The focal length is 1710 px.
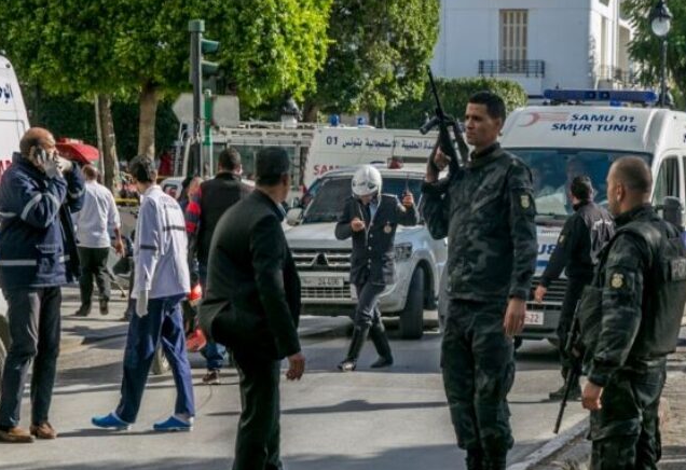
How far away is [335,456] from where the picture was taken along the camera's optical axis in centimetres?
1056

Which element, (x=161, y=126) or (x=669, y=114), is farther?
(x=161, y=126)

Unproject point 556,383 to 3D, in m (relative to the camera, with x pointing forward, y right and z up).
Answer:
(14.58, 1.81, -1.26)

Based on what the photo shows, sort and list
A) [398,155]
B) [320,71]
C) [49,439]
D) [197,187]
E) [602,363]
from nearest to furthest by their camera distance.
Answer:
[602,363] < [49,439] < [197,187] < [398,155] < [320,71]

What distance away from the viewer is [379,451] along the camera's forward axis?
1077 cm

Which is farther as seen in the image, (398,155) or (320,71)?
(320,71)

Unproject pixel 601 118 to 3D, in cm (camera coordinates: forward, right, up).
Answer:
(1654, 249, 113)

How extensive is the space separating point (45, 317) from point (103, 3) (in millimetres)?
23878

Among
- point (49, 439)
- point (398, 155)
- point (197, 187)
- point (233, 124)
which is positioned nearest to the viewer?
point (49, 439)

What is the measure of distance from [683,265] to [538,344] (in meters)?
10.9

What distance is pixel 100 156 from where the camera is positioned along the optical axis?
1594 inches

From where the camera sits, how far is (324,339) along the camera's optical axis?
18.5 m

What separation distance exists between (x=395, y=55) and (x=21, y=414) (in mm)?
41563

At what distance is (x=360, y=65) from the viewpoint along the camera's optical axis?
51.9 m

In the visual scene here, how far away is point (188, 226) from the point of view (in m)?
13.8

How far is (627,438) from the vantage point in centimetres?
711

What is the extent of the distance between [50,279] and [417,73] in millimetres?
44317

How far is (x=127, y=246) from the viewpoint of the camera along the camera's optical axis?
22.8m

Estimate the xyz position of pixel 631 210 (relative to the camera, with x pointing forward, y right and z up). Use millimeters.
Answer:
(7166, 1207, 102)

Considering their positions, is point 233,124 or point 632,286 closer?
point 632,286

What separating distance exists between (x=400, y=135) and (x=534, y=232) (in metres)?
23.1

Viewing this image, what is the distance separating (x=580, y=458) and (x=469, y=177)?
2224 mm

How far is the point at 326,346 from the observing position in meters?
17.6
